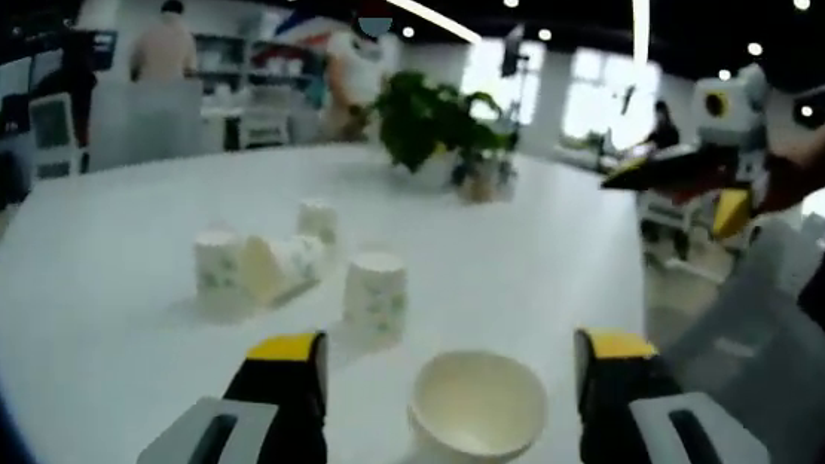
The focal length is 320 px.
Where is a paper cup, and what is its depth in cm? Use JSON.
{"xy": [375, 287], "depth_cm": 26.0}
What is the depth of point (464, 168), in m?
0.868
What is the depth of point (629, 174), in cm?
28.2
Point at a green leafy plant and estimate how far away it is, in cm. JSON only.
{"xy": [425, 116], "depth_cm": 69.1}
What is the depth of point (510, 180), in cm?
85.3
